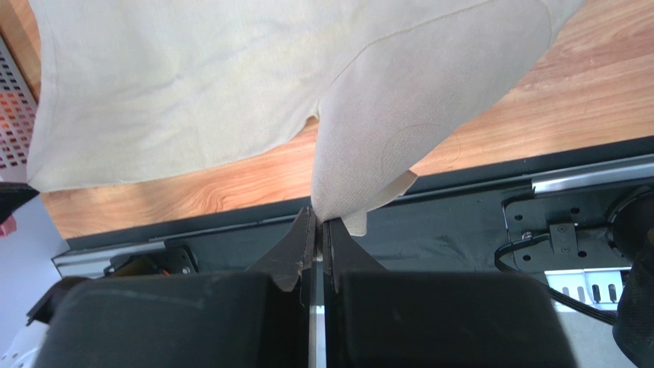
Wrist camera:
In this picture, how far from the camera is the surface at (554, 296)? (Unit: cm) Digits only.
29.1

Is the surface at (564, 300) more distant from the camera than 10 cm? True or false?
true

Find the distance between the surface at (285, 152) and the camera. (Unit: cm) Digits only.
36.2

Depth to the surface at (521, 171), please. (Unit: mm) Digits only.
279

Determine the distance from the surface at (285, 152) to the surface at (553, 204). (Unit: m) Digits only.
0.254

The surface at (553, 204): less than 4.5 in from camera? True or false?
false

